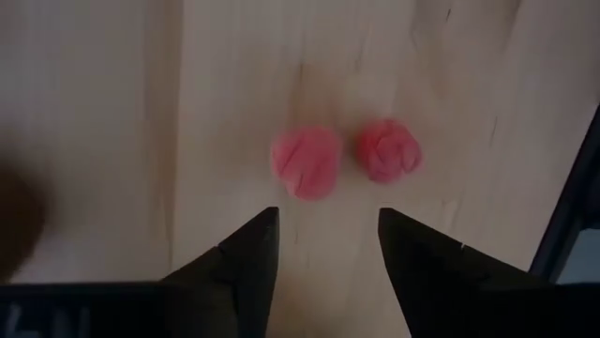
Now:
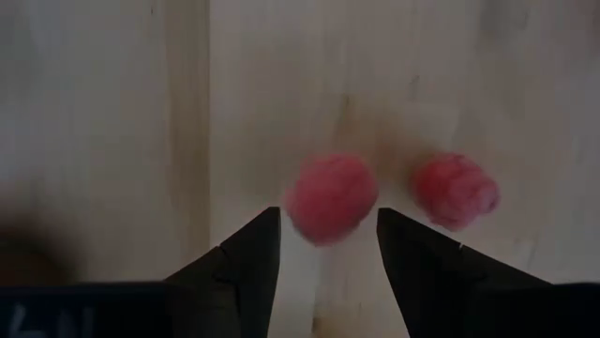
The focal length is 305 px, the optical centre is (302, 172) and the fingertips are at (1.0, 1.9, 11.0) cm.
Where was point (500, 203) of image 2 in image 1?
[422, 161]
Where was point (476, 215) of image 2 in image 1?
[402, 168]
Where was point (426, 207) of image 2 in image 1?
[364, 163]
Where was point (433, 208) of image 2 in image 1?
[369, 163]
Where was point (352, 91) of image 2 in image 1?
[307, 62]
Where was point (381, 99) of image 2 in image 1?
[331, 69]
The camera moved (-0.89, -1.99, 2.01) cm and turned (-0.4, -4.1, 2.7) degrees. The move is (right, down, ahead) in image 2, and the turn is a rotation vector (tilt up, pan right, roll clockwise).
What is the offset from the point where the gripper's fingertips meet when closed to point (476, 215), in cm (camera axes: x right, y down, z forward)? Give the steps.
Same point in image 1: (402, 168)
Lens distortion: small
Without the rotation = (402, 168) rotated by (0.4, 4.1, -2.7) degrees = (426, 160)
Disparity in y = 160 - 215 = -55 px
Pixels from centre = 160 - 172 = -12 px
Depth = (focal length · move down - pixels from centre · move ahead) / disparity = (305 · (-1.99) - (-12) · 2.01) / (-55) = (-606.95 - (-24.12)) / (-55) = -582.83 / (-55) = 10.6 cm
Right of the camera = (x - centre x) · depth / focal length = (476 - 302) · 10.6 / 305 = 6.0 cm
Down from the camera = (y - centre y) · depth / focal length = (215 - 172) · 10.6 / 305 = 1.5 cm
Offset = (right, down, depth) - fingertips = (6.0, 1.5, 10.6) - (1.0, 1.9, 11.0) = (5.0, -0.4, -0.4) cm
Between the fingers? no
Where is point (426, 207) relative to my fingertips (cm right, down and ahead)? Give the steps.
Same point in image 1: (364, 163)
Lens distortion: small
Without the rotation = (364, 163) rotated by (0.4, 4.1, -2.7) degrees = (387, 157)
Disparity in y = 157 - 207 = -50 px
Pixels from centre = 157 - 172 = -15 px
Depth = (focal length · move down - pixels from centre · move ahead) / disparity = (305 · (-1.99) - (-15) · 2.01) / (-50) = (-606.95 - (-30.15)) / (-50) = -576.8 / (-50) = 11.5 cm
Right of the camera = (x - centre x) · depth / focal length = (426 - 302) · 11.5 / 305 = 4.7 cm
Down from the camera = (y - centre y) · depth / focal length = (207 - 172) · 11.5 / 305 = 1.3 cm
Offset = (right, down, depth) - fingertips = (4.7, 1.3, 11.5) - (1.0, 1.9, 11.0) = (3.7, -0.6, 0.5) cm
Between the fingers? maybe
